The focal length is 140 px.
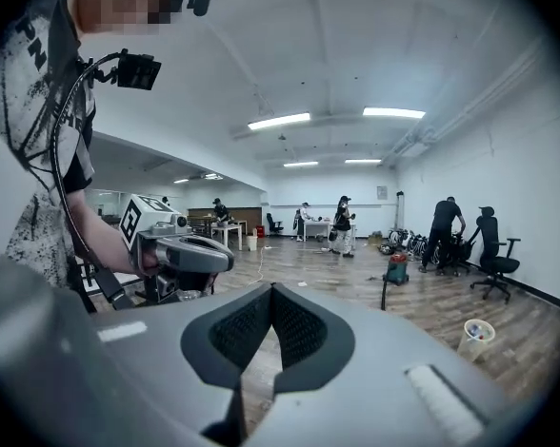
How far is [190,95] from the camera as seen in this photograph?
207.7 cm

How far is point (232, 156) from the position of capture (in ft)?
13.007

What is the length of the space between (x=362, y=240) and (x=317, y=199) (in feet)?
8.187

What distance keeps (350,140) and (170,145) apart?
16.194ft

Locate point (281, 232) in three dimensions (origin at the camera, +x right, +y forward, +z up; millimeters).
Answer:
(65, 6448, -407)

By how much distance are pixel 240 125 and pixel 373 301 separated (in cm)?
473.2

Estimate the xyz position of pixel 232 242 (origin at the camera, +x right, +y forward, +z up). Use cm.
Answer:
(-167.6, 497.2, -67.4)

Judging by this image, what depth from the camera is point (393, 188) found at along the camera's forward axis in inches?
196.42

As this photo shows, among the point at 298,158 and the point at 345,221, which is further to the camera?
the point at 298,158

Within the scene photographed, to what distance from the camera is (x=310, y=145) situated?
177.77 inches

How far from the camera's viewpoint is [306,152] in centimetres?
493.9

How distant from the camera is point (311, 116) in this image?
10.140ft

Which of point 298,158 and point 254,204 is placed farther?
point 254,204

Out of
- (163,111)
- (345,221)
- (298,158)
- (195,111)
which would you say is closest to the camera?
(163,111)

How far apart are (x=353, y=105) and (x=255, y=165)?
154.75 inches

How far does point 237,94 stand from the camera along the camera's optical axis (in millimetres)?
2311

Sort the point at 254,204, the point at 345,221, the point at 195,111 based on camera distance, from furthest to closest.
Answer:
the point at 254,204 → the point at 345,221 → the point at 195,111

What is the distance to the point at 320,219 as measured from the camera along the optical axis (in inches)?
233.59

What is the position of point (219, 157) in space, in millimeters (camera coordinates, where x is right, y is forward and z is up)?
(-1610, 3427, 1759)

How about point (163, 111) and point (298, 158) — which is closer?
point (163, 111)

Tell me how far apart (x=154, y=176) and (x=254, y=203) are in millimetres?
5211

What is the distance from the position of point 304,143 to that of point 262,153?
5.387ft

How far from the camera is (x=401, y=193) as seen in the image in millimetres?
4569
